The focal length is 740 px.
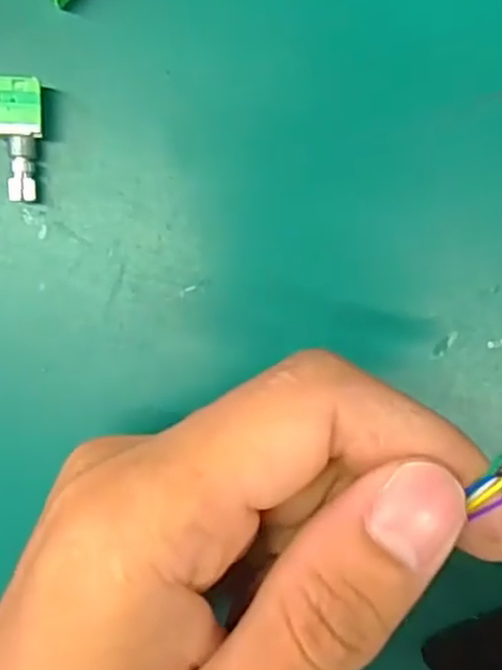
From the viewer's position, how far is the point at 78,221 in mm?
184

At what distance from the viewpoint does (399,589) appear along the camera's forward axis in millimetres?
125

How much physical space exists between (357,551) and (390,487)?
0.48 inches

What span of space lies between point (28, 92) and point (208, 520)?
0.11m

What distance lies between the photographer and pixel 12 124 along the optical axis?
171 millimetres

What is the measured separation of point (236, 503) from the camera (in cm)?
12.2

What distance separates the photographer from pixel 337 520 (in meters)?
0.13

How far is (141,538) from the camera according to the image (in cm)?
11.5

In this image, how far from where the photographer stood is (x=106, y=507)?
4.65 inches

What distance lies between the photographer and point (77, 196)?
0.18 metres

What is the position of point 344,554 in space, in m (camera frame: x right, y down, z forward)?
(0.015, 0.037, 0.124)

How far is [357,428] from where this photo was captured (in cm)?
12.8

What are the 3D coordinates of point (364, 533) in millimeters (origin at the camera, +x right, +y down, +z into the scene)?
(19, 33, 124)

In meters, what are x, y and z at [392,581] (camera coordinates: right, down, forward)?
(0.023, 0.041, 0.124)

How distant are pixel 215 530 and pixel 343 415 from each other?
1.15 inches
